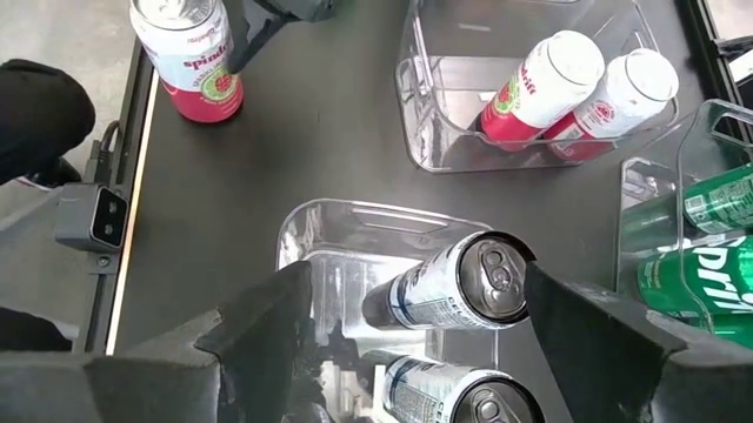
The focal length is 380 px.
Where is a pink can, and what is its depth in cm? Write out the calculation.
Location: (553, 81)
Edge pixels: (517, 67), (564, 114)
Size in the image = sqrt((564 - 517)^2 + (114 - 67)^2) = 66 px
Physical size ≈ 6.0 cm
Depth = focal length * physical size / size in the image = 380 * 6.0 / 66 = 34.5 cm
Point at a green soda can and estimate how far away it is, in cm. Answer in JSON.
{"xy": [718, 263], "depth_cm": 33.4}
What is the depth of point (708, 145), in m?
0.505
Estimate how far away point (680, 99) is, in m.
0.522
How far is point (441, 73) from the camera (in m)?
0.451
